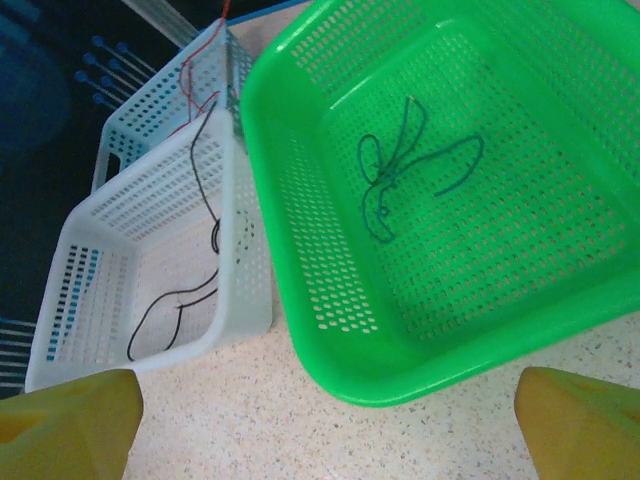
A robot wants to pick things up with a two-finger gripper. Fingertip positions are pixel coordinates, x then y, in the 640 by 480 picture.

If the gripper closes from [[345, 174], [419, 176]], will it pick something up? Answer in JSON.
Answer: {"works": false, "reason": "blocked"}

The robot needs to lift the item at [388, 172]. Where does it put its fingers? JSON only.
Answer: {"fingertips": [[360, 185], [428, 178]]}

